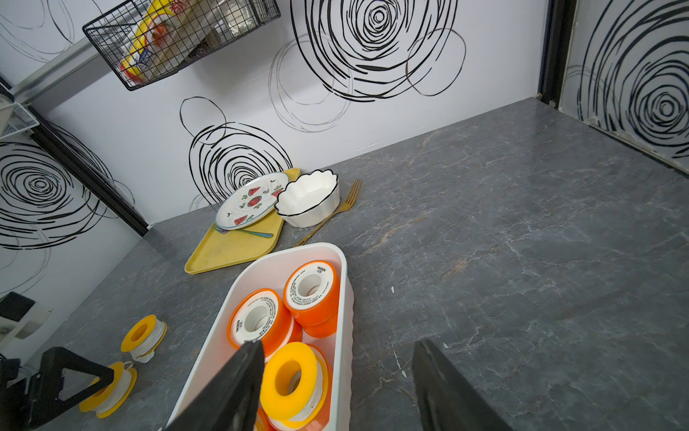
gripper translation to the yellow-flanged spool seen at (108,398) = Left by 30.9cm, down by 26.2cm and forward by 12.1cm.
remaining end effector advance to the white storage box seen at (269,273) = 21.1cm.
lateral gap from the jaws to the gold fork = Right by 1.7cm.
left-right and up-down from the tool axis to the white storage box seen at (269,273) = Left by 10.0cm and down by 13.6cm.
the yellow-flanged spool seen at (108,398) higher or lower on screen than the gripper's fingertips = Lower.
